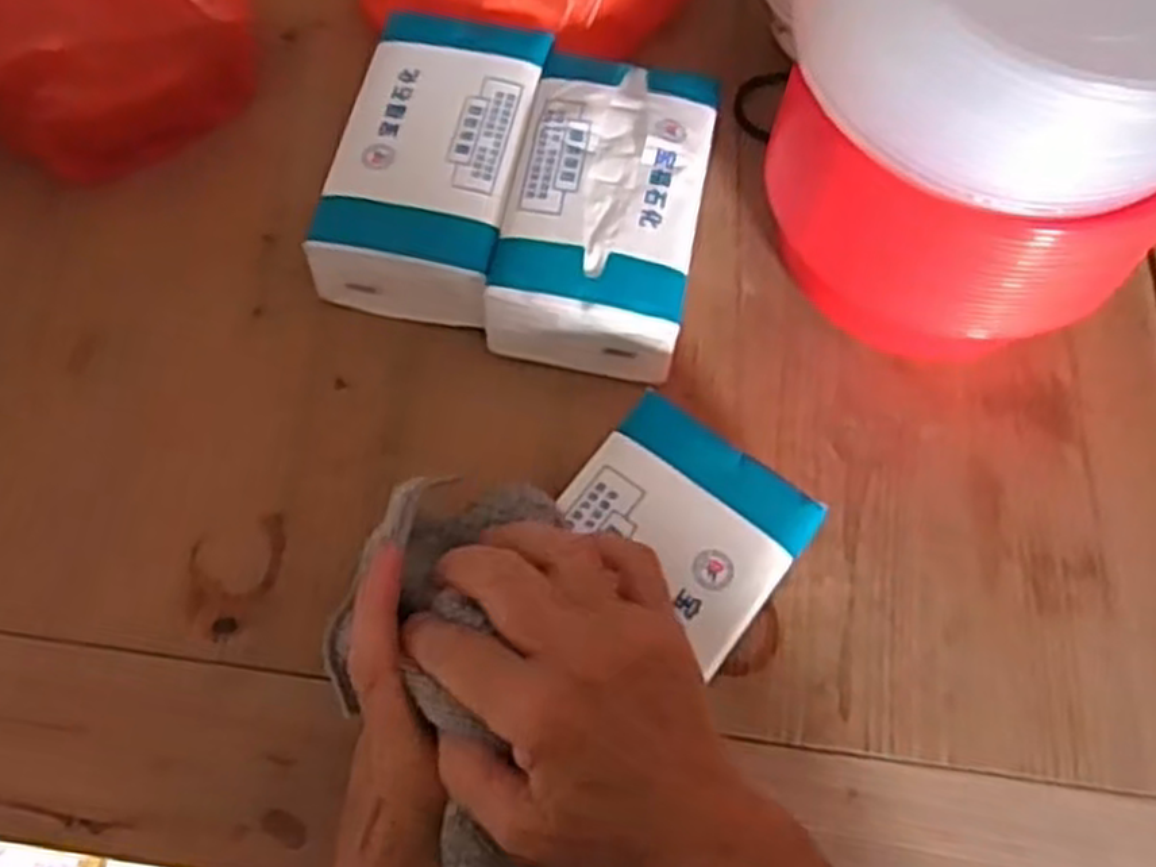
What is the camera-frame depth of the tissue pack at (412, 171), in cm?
53.1
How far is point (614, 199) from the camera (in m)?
0.483
